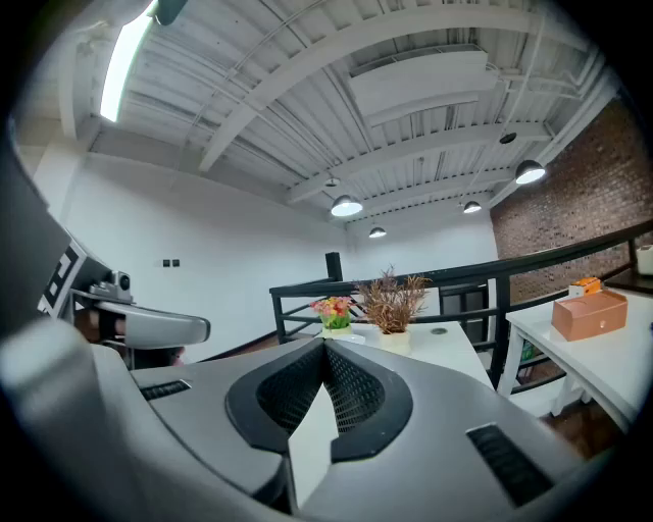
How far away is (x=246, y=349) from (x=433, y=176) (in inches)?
223.33

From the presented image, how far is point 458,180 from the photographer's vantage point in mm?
3058

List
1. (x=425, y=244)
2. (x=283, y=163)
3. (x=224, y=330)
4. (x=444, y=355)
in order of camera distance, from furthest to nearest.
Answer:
(x=425, y=244) → (x=283, y=163) → (x=224, y=330) → (x=444, y=355)

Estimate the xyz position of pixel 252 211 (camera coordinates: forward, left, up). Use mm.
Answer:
(2751, 1441, 928)

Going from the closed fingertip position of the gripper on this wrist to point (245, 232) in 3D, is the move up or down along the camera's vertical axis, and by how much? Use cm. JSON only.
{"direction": "up", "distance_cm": 53.7}

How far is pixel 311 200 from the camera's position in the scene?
4.041 m

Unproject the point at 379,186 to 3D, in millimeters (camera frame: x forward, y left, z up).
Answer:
(3677, -1352, 1908)

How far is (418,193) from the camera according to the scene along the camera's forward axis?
3.623 metres

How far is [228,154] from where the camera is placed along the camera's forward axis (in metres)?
2.035

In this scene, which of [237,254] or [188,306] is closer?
[188,306]

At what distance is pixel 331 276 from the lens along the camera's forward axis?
2258mm

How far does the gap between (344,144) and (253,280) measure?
292.4 cm

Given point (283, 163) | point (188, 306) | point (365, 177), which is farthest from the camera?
point (365, 177)

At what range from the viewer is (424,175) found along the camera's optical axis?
10.492 ft

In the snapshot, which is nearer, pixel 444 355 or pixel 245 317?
pixel 444 355

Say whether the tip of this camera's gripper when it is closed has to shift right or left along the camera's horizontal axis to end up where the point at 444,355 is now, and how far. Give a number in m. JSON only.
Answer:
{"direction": "right", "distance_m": 0.384}

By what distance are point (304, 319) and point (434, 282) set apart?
934 mm

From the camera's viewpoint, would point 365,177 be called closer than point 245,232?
No

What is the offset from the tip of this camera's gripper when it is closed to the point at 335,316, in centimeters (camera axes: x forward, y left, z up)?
(45.5, -3.8, -16.3)

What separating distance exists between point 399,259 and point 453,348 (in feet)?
16.141

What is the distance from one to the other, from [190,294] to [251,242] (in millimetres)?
1367

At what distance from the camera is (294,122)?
5.718ft

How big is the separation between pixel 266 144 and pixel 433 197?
15.680 ft

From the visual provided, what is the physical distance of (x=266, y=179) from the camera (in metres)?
2.976

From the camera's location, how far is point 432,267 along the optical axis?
435.5cm

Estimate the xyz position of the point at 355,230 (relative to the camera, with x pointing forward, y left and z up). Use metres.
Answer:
(5.645, -1.067, 1.064)

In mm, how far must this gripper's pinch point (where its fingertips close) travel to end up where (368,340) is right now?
641
